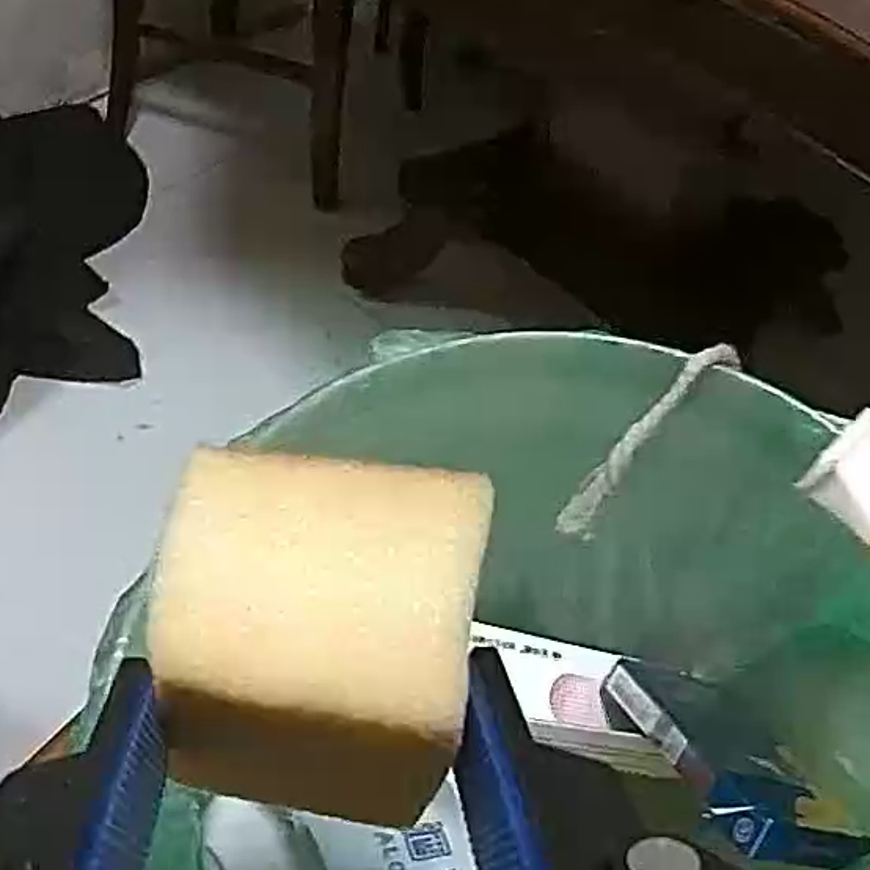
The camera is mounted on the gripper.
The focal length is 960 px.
Q1. Would the yellow sponge block at pixel (316,591) make it through a 1.7 centimeters-wide passage?
A1. No

Q2. Please report the distance between the lens and the yellow sponge block at pixel (316,591).
A2. About 11.4 centimeters

